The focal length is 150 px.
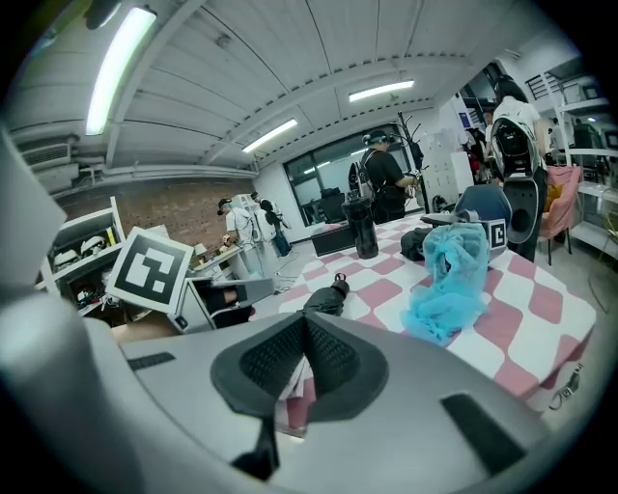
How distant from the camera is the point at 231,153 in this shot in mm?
2991

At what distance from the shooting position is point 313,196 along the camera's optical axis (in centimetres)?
443.2

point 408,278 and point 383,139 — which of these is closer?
point 408,278

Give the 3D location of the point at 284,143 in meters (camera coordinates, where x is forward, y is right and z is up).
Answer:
(3.623, -0.660, 2.826)

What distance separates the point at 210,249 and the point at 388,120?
5438 mm

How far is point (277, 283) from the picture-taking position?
2.366 metres

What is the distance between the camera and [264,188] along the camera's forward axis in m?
4.562

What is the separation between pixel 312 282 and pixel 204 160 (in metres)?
3.694

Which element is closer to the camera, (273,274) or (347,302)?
(347,302)

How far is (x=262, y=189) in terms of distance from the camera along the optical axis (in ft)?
15.041

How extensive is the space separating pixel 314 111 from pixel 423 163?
2817mm

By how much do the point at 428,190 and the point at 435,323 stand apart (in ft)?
13.571

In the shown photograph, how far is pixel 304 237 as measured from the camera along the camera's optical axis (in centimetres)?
475.3

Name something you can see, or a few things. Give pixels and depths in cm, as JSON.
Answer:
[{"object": "cloth", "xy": [326, 299], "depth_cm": 24.9}]

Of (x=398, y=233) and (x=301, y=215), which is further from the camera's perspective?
(x=301, y=215)

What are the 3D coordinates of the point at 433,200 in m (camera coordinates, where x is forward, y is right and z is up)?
(2.799, 3.014, 1.036)

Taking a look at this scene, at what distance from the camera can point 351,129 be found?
10.600ft

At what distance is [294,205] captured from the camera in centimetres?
453.6
